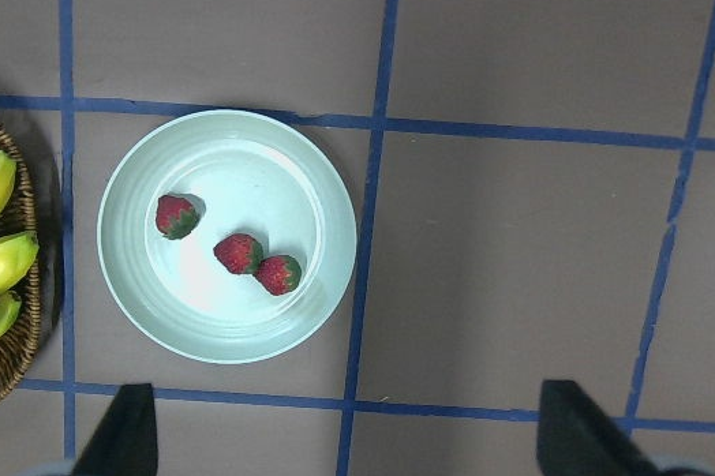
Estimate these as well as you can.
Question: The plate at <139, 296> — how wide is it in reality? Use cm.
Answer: 19.7 cm.

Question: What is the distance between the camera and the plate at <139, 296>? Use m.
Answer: 0.503 m.

